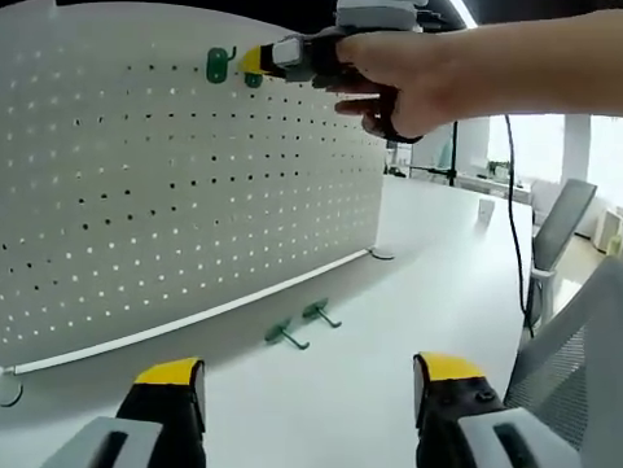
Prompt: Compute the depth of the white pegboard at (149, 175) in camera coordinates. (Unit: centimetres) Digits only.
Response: 24.4

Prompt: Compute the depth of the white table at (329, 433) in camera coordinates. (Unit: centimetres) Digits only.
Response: 19.2

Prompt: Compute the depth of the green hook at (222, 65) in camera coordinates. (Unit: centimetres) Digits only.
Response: 25.9

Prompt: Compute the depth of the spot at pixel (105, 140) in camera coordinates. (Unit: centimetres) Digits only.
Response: 19.9

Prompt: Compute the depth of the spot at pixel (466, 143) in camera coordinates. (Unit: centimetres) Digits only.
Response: 442.2

